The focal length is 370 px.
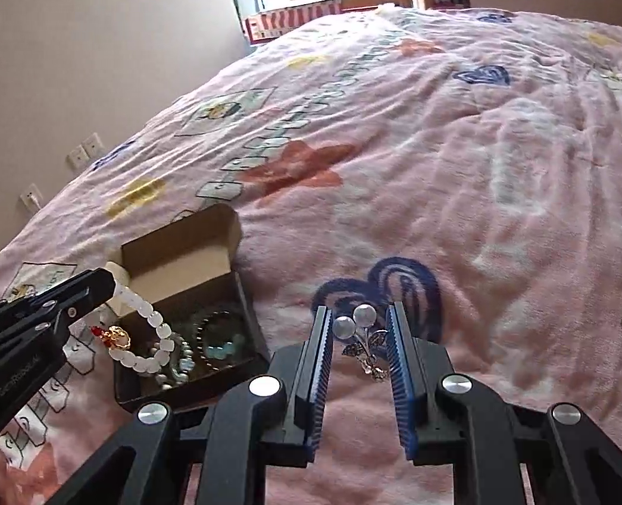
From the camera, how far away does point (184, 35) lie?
1688mm

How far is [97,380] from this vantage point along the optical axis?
346 mm

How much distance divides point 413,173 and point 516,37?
2.327 ft

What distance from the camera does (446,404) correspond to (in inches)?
2.99

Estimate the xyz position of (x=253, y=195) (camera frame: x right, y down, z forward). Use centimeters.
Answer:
(-8.1, -7.9, 50.5)

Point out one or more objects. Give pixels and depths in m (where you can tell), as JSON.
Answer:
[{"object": "silver brooch", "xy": [365, 340], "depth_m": 0.132}, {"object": "open cardboard box", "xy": [185, 272], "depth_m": 0.404}, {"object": "pink blanket", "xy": [500, 188], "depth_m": 0.387}, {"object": "bracelet", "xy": [146, 313]}]

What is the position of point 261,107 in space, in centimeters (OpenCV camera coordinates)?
(-11.0, -30.3, 72.9)

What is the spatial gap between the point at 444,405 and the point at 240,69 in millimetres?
1082

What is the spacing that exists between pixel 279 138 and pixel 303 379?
550 mm

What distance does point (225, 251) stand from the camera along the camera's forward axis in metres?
0.411

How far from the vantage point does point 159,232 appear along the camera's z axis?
45.1cm

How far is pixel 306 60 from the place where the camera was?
87.2 cm

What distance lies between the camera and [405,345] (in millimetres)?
97

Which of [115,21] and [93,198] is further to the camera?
[115,21]

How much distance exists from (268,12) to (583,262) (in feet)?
7.900

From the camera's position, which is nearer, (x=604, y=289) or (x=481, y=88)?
(x=604, y=289)

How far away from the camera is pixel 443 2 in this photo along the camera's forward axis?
6.169ft

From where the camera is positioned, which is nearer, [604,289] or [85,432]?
[604,289]
